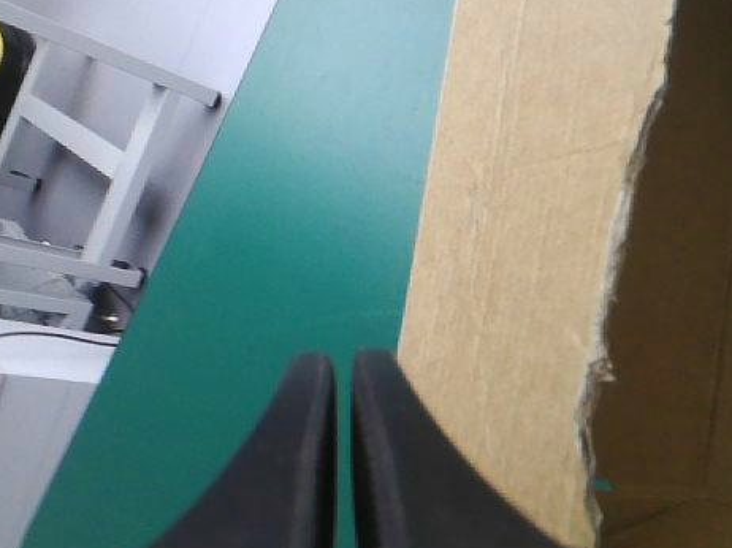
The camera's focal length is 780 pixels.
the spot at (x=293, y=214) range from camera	60 centimetres.
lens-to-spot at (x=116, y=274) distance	245 centimetres.
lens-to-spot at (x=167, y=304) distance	70 centimetres.
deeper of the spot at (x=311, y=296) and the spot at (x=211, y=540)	The spot at (x=311, y=296).
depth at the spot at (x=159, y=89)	239 centimetres.
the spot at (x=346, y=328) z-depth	53 centimetres.
